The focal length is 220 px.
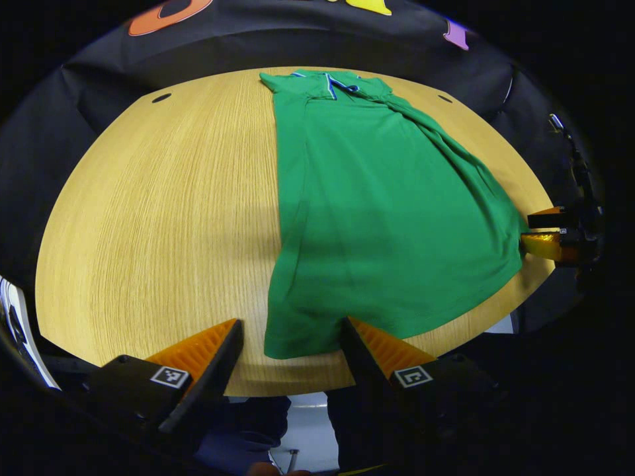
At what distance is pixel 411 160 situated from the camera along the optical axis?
206mm

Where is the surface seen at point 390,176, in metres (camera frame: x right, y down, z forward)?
(0.072, -0.068, 0.189)

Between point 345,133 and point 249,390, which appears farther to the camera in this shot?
point 345,133

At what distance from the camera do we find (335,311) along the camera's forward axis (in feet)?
0.437

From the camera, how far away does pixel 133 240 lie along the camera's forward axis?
14.0 centimetres

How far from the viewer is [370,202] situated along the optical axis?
171 mm

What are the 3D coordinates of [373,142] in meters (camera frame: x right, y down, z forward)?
(0.066, -0.123, 0.213)

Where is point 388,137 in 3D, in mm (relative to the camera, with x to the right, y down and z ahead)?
(90, -139, 222)

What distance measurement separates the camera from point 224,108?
250 millimetres

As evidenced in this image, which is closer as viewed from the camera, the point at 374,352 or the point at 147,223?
the point at 374,352

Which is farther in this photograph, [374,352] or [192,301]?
[192,301]

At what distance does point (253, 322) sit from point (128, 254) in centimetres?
13.6

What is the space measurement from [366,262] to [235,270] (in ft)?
0.308

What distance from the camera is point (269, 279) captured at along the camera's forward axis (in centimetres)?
13.9

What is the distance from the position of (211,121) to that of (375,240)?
27.7 cm

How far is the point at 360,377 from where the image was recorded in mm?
89

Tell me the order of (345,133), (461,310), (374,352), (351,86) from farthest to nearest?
(351,86), (345,133), (461,310), (374,352)

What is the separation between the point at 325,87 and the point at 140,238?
0.362 metres

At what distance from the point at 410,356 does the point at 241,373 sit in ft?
0.362

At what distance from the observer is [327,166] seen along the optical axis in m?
0.186

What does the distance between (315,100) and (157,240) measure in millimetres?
295

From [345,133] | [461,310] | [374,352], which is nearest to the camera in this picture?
[374,352]

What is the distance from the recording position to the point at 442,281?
0.488ft
